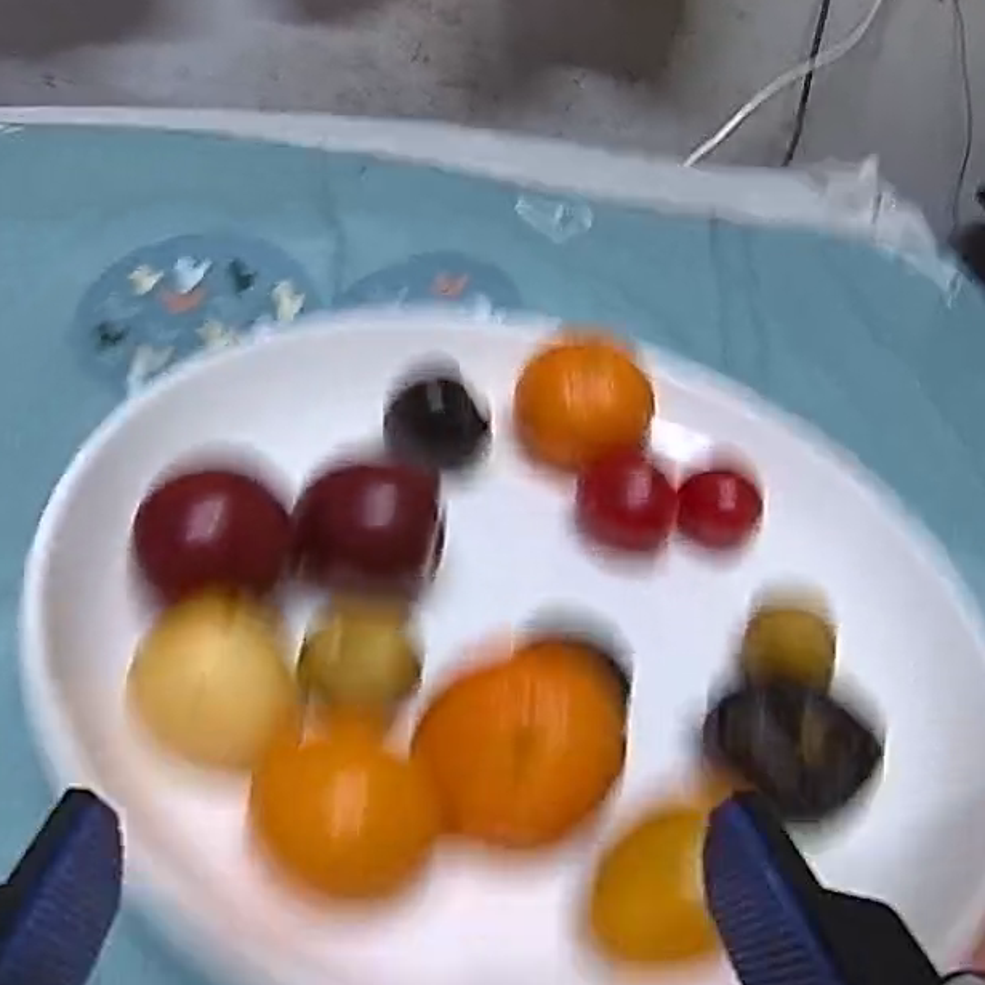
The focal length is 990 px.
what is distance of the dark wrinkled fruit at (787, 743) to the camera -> approx. 213 mm
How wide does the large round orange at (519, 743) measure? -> approx. 42 mm
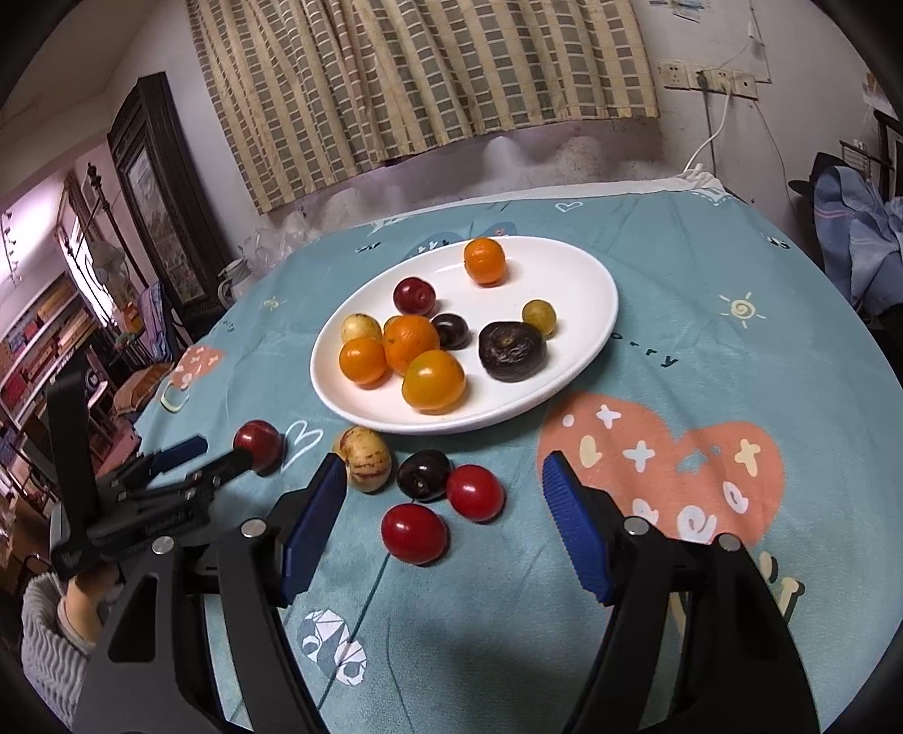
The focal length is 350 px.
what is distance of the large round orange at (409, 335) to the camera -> approx. 242 mm
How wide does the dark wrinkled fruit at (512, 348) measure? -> approx. 46 mm
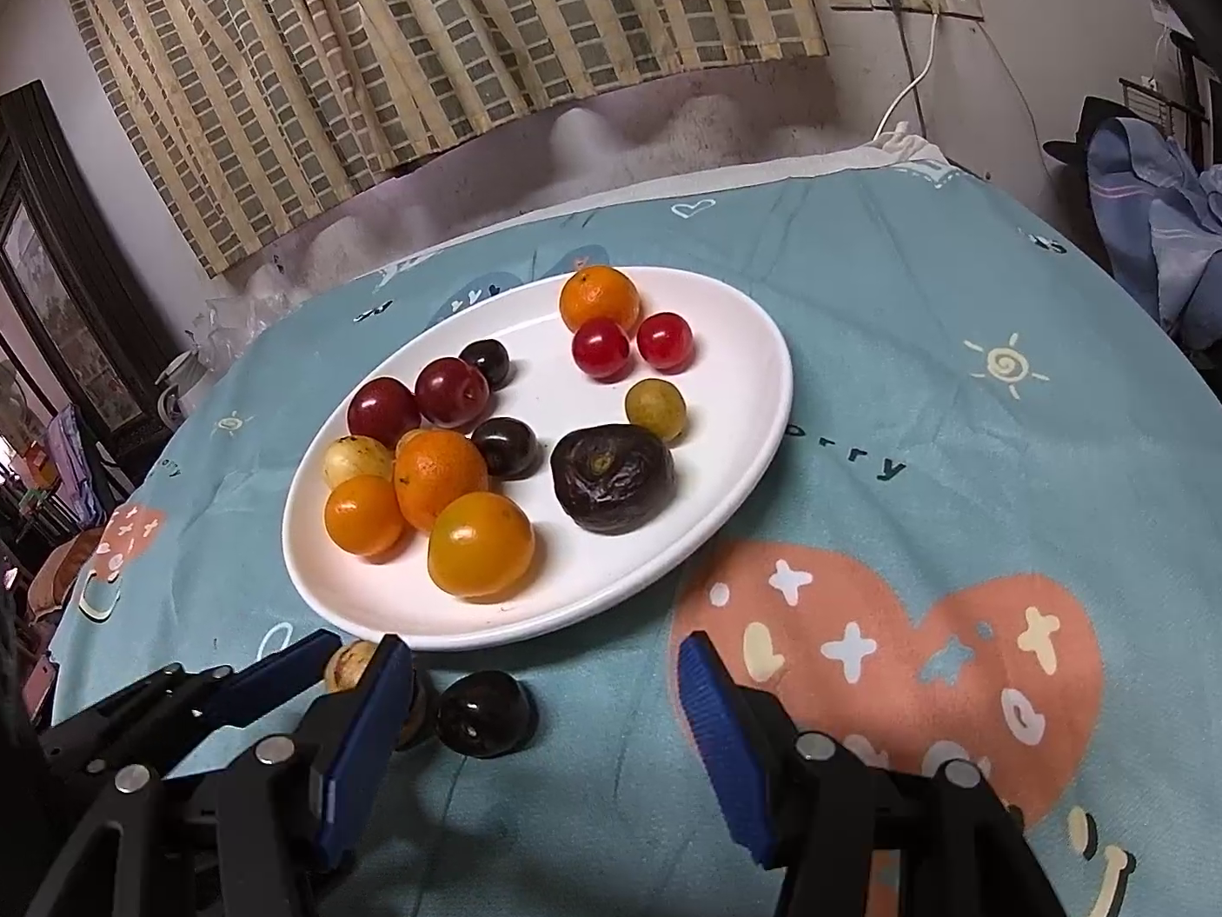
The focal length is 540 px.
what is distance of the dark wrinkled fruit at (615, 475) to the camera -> approx. 193 mm
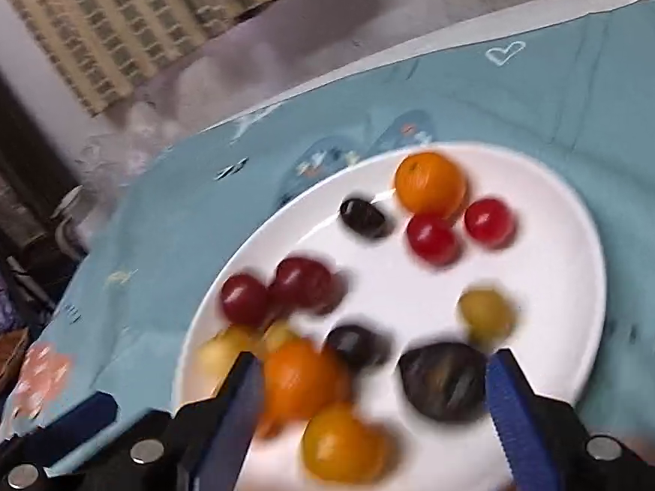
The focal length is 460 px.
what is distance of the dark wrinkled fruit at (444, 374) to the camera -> approx. 191 mm
